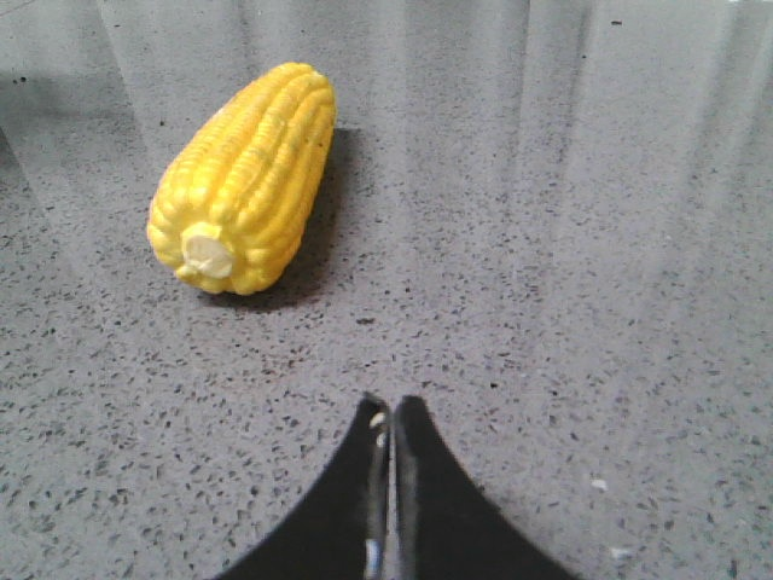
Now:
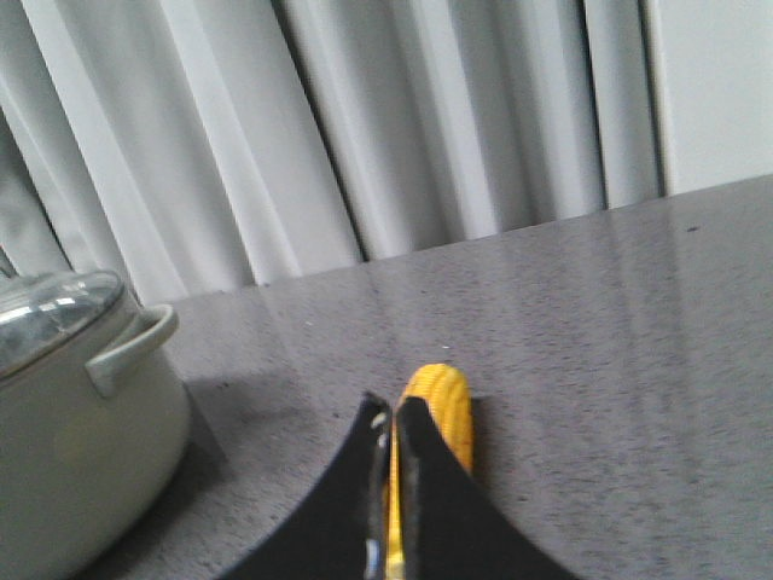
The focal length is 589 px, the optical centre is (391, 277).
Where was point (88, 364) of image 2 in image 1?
out of view
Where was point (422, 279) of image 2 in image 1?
[304, 21]
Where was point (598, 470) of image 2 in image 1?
[468, 203]
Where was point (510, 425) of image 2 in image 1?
[376, 156]
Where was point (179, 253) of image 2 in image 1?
out of view
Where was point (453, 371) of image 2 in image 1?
[320, 75]
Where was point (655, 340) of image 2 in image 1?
[557, 103]
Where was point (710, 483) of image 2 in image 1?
[591, 225]
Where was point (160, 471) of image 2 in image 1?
out of view
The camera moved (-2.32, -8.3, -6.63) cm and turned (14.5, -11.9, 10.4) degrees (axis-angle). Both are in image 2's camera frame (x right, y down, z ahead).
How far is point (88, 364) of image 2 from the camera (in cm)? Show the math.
Same point in image 1: out of view, so can't triangulate
Depth by eye ≈ 34.3 cm
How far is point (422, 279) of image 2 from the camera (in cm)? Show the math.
Same point in image 1: (304, 21)
Lens distortion: small
With the camera's turn undone = (304, 21) rotated by (-14.5, 11.9, -10.4) degrees = (401, 193)
Parallax in y = 193 - 279 = -86 px
Pixels from centre = 193 - 277 = -84 px
Depth = (focal length * move down - pixels from centre * move ahead) / parallax = (589 * (-8.3) - (-84) * (-6.63)) / (-86) = (-4888.7 - 556.92) / (-86) = -5445.62 / (-86) = 63.3 cm
